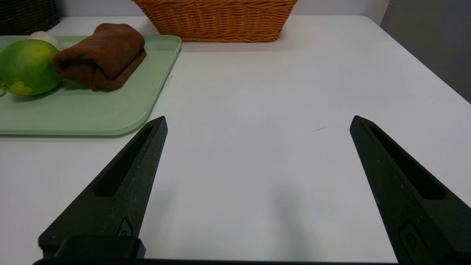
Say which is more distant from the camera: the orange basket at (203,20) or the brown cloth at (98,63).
The orange basket.
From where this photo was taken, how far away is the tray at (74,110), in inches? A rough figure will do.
12 in.
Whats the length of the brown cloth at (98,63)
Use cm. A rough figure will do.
12 cm.
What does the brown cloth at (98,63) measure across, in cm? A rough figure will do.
8 cm.
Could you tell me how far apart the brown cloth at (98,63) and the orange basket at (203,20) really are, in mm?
197 mm.
